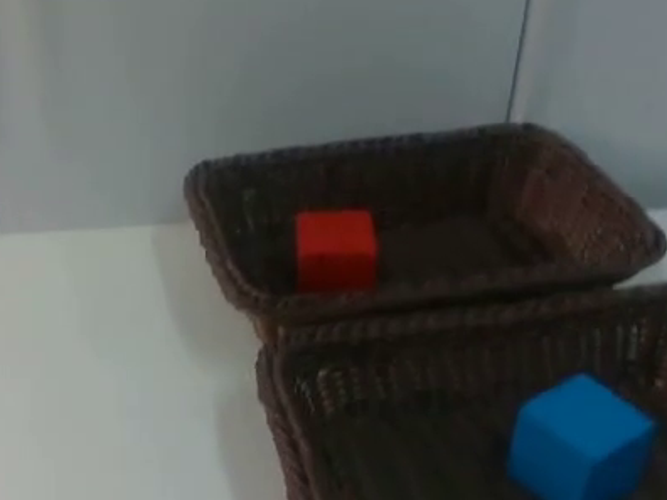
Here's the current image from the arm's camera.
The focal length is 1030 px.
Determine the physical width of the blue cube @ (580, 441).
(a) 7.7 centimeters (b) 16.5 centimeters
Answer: a
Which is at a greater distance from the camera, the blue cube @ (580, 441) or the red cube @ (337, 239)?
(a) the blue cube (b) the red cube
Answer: b
